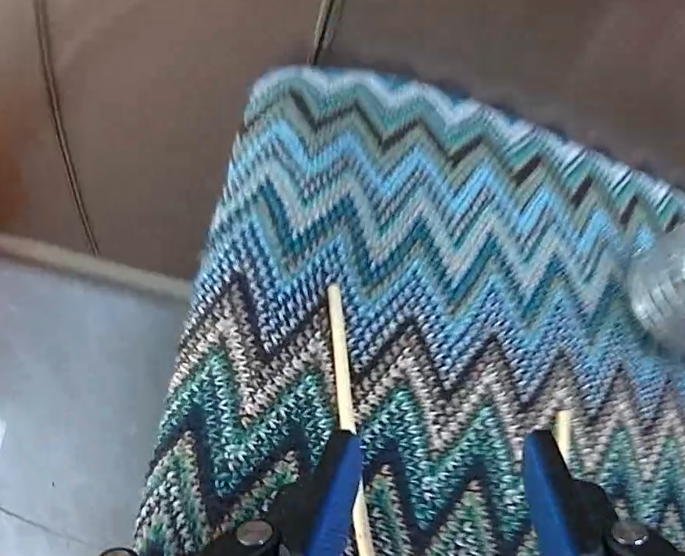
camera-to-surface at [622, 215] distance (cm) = 31.1
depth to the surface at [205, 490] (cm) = 16.6
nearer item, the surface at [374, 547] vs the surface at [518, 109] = surface at [374, 547]
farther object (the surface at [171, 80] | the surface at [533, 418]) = surface at [171, 80]
